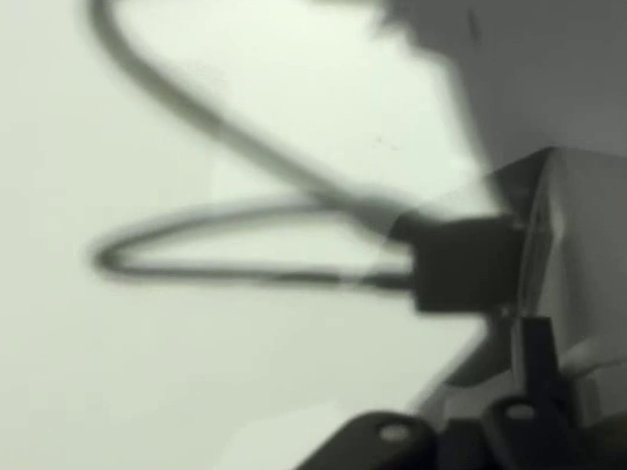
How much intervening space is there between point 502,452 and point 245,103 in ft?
0.513

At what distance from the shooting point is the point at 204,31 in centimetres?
24.1

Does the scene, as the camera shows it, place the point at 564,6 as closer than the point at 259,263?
Yes

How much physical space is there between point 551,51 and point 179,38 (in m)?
0.101

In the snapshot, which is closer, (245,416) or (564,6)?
(564,6)

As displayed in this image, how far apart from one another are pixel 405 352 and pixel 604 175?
0.092m

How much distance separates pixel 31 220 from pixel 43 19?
61 mm

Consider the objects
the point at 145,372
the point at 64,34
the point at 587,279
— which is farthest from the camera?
the point at 145,372

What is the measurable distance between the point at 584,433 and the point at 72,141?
0.178m

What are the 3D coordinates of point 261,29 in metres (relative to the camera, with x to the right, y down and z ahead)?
(-0.013, -0.055, 0.238)

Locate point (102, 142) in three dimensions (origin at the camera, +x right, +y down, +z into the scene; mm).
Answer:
(-58, -26, 259)

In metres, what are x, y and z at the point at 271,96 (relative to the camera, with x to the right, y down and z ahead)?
(-0.011, -0.039, 0.245)

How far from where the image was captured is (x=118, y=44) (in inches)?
9.68

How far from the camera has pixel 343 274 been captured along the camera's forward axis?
0.264 metres

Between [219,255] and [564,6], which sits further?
[219,255]

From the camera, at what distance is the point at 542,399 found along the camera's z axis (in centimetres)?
12.5

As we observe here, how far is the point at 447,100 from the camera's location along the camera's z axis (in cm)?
23.7

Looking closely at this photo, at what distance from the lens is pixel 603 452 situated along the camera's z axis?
133 millimetres

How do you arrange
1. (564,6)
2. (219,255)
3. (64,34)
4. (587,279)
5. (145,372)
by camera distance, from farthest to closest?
1. (145,372)
2. (219,255)
3. (64,34)
4. (564,6)
5. (587,279)

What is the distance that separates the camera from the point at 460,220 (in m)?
0.251

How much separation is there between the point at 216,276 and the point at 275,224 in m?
0.027

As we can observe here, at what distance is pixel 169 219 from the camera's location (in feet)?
0.872

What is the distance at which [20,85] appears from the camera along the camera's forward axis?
0.256 metres
